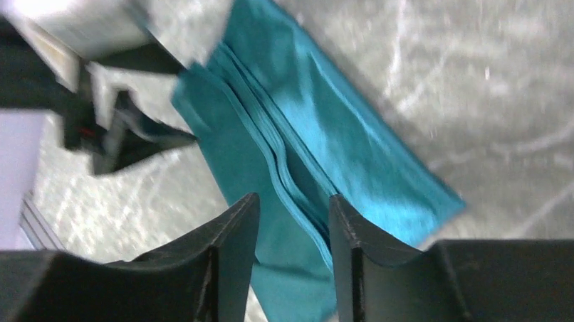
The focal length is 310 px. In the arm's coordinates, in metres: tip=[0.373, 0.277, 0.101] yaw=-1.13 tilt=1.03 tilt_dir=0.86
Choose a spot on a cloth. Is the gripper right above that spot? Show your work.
Cloth: pixel (299, 145)
Going straight down, the gripper lands at: (365, 190)
Error right in the image ≈ -0.054 m
Error up in the image ≈ 0.033 m
Image right, in the arm's axes = (cos(yaw), sin(yaw)) = (cos(-1.13), sin(-1.13)) = (0.427, -0.904)
Image up, in the arm's axes = (-sin(yaw), cos(yaw)) = (0.904, 0.427)
Move = error right · image right + error up · image up = -0.054 · (0.427, -0.904) + 0.033 · (0.904, 0.427) = (0.007, 0.063) m
New position = tip + move = (0.373, 0.277) + (0.007, 0.063) = (0.380, 0.340) m
Distance to move = √(0.007² + 0.063²) = 0.063 m
Lined up (within 0.02 m)? 0.063 ≥ 0.02, so no
